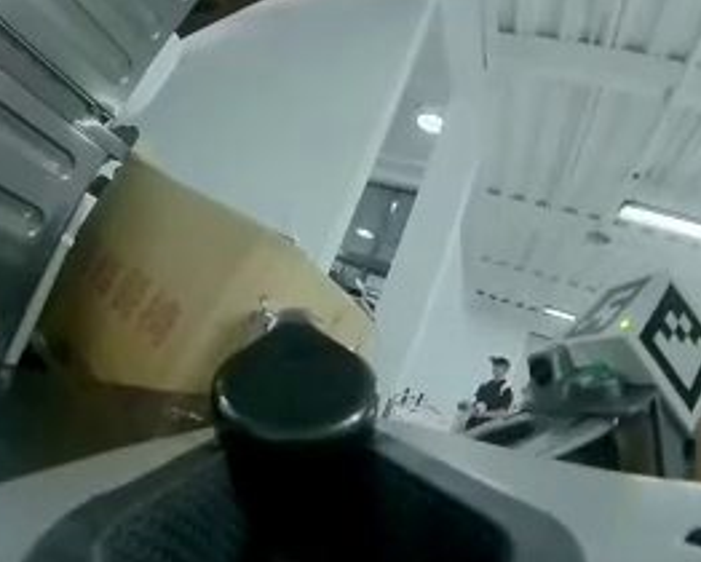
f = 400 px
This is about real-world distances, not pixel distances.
Pixel (515,483) lies at a distance from pixel (252,285) of about 60 centimeters.
Pixel (614,1) lies at a distance from pixel (76,349) of about 253 centimeters.
Pixel (185,113) lies at a distance from pixel (498,279) of about 461 centimeters.
The camera depth at pixel (498,279) is 529 centimeters.
Pixel (482,12) sits 167 centimeters from the camera.
The camera sees pixel (252,285) at a depth of 65 centimeters.
Pixel (185,113) has a depth from the camera of 164 centimeters.
For pixel (614,1) versus pixel (515,483), the deeper object is pixel (614,1).
